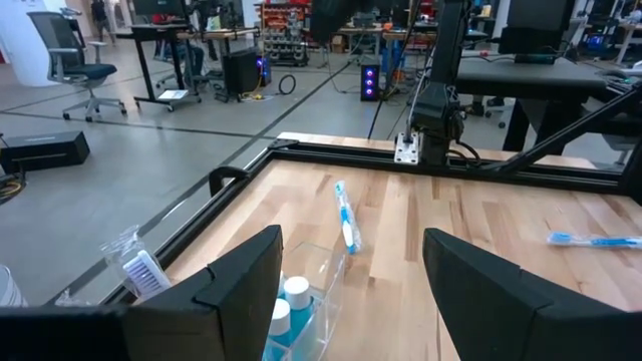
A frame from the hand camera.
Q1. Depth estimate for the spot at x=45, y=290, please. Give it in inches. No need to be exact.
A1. 61 inches.

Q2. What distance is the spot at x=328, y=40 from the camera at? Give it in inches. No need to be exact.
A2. 17 inches.

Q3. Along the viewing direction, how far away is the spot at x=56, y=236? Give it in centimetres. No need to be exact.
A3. 192 centimetres.

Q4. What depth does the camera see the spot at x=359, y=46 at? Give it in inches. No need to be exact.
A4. 228 inches.

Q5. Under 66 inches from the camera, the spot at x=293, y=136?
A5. Yes.

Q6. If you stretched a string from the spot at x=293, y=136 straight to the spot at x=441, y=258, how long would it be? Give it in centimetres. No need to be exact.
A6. 80 centimetres.

